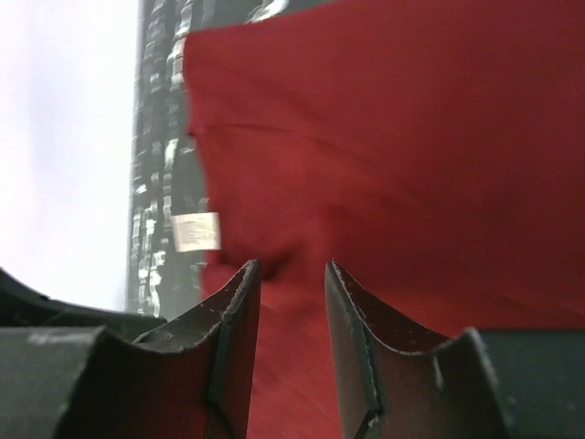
Which way must the camera pan, right or left, for the maroon t-shirt at (397, 139) to arrive at the middle of the frame? -> right
Dragging the maroon t-shirt at (397, 139) to the left in the image: away from the centre or toward the centre? -> toward the centre
